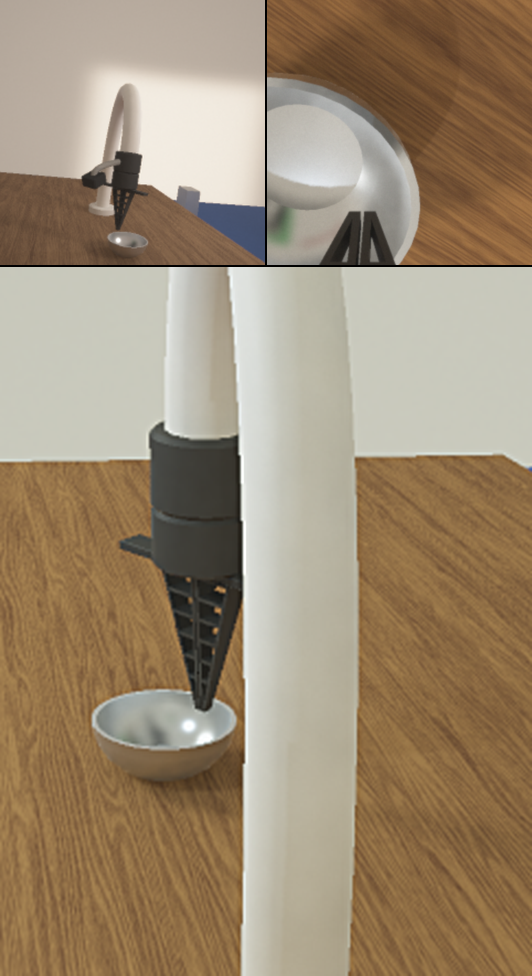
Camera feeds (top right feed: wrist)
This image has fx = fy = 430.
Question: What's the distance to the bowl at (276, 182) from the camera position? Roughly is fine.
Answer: 19 centimetres

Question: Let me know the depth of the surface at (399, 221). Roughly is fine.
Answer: 17 centimetres

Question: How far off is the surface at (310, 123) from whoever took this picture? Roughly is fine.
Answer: 17 centimetres

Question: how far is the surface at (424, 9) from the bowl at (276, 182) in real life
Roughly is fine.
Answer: 10 centimetres

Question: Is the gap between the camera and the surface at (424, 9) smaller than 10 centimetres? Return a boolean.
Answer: false

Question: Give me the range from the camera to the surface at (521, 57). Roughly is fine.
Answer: 16 centimetres

